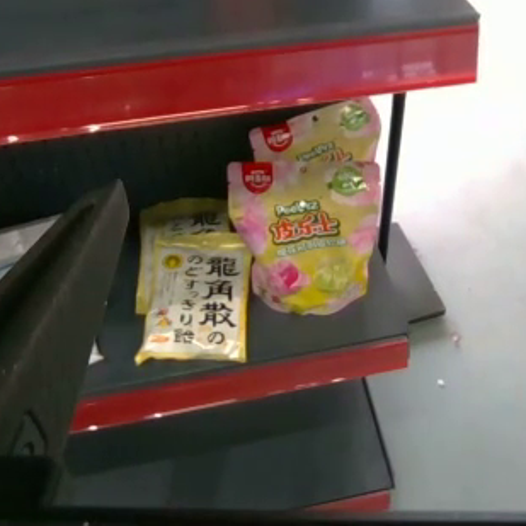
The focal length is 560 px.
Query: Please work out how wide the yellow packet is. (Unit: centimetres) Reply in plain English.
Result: 12.0 cm
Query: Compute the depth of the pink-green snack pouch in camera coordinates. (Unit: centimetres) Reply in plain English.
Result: About 65.4 cm.
